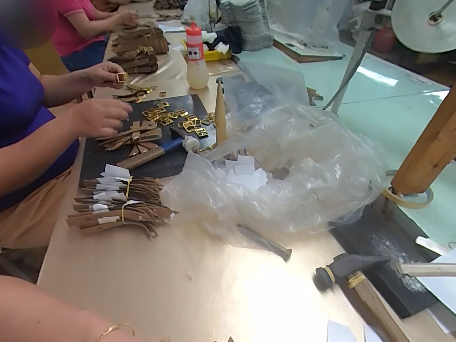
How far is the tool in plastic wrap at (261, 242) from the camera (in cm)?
37.9
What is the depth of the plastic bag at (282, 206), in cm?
42.1
